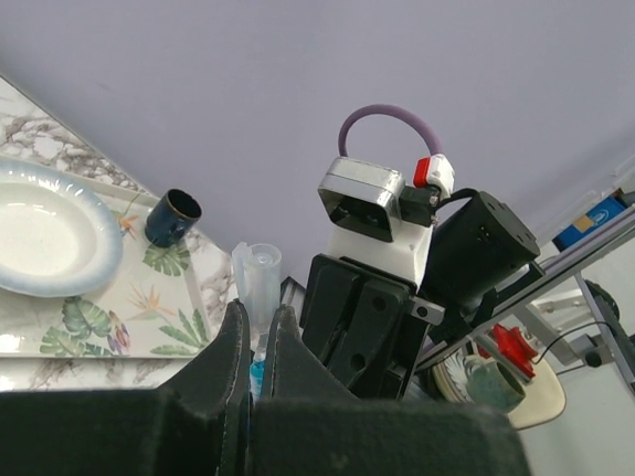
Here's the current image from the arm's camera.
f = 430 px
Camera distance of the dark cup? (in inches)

25.5 in

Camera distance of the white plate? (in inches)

20.9 in

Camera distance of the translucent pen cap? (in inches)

5.1 in

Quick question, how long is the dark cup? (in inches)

3.8 in

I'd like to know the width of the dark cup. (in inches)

2.3 in

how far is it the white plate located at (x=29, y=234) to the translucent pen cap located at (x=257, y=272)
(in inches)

20.0 in

